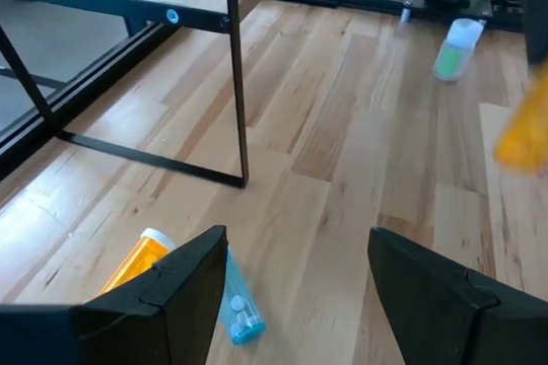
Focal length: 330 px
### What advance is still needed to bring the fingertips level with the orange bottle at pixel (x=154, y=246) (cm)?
10 cm

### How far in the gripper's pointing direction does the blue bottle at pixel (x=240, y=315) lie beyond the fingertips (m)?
0.06 m

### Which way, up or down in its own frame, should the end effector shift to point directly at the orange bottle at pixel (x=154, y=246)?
down

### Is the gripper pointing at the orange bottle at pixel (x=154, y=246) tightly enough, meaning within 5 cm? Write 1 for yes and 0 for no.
0

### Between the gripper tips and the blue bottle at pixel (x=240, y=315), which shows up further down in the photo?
the blue bottle at pixel (x=240, y=315)

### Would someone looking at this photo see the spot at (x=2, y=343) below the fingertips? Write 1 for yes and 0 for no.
1

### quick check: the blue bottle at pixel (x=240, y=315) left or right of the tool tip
left

